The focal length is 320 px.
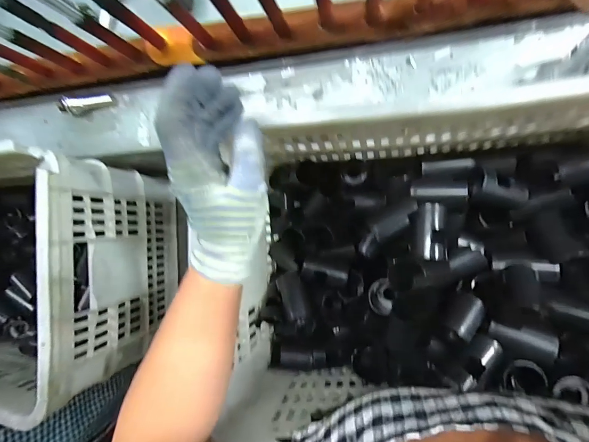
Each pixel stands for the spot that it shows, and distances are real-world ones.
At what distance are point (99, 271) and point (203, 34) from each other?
1.157ft

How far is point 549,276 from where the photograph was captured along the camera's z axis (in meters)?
0.369

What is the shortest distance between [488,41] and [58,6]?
45.9 centimetres

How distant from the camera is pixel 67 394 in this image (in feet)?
1.330

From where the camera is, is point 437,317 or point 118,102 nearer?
point 437,317

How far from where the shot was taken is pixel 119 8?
0.342 metres

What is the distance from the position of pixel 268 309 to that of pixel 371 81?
1.090 feet

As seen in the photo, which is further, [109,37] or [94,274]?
[94,274]

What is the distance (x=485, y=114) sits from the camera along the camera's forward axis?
31.3 centimetres

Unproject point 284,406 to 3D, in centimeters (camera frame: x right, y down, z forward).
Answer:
(-1.3, 22.6, 39.1)

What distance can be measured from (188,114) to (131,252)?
1.257ft

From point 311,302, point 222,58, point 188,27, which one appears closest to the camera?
point 188,27

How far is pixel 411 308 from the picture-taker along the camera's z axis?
384mm

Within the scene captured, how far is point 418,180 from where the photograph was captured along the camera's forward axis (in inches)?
16.44

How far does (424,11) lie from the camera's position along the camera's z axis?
343 millimetres

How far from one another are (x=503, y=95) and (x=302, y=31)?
242 mm

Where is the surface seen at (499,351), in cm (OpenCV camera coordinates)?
(22.8, 14.5, 35.6)

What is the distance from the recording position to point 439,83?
0.374m

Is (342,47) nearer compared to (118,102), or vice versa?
(342,47)

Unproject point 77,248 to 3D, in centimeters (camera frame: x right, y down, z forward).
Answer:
(-28.8, 3.7, 42.6)

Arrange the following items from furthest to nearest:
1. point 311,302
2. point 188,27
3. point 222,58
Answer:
1. point 311,302
2. point 222,58
3. point 188,27

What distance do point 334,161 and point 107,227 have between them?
13.84 inches

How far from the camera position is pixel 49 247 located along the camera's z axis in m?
0.384
